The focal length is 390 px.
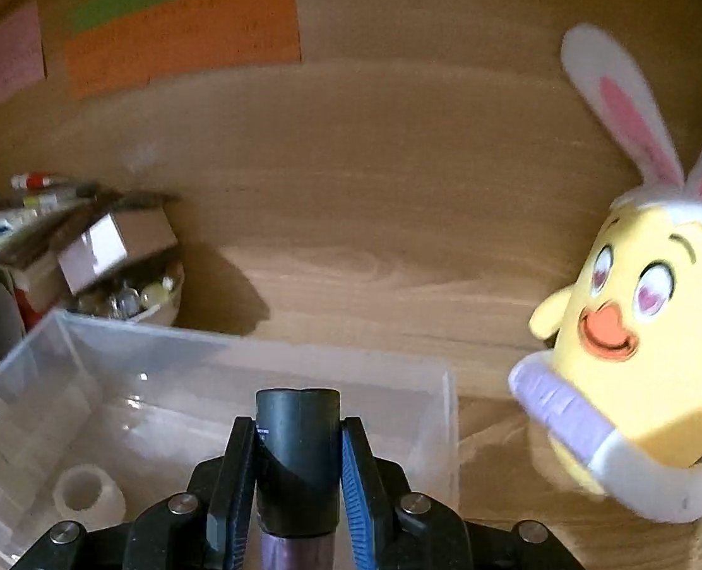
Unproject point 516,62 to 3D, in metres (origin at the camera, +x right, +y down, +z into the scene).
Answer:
(0.111, -0.145, 0.206)

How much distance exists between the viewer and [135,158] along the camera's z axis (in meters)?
0.277

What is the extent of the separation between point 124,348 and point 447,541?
22.2cm

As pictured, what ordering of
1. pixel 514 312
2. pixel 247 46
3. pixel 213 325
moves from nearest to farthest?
pixel 247 46
pixel 514 312
pixel 213 325

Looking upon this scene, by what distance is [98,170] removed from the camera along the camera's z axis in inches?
11.25

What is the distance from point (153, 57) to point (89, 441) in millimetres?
289

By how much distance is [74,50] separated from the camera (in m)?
0.227

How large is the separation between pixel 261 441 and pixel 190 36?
271mm

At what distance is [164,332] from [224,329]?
0.489 ft

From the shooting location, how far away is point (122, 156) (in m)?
0.278

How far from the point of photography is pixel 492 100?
0.223 m

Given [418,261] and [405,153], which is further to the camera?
[418,261]

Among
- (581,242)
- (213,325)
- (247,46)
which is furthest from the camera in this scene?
(213,325)

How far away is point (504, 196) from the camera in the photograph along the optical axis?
0.838 ft

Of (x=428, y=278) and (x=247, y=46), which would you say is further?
(x=428, y=278)

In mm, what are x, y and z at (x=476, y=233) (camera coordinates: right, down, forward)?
(92, -39, 273)

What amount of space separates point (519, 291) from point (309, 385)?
0.605ft

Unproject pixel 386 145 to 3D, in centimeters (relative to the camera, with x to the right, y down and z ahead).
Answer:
(2.6, -9.5, 25.3)

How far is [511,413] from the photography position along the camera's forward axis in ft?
0.827

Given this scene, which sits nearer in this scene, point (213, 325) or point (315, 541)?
point (315, 541)

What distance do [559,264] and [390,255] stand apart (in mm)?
133

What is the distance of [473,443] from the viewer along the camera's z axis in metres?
0.231

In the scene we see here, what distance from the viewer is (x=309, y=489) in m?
0.097
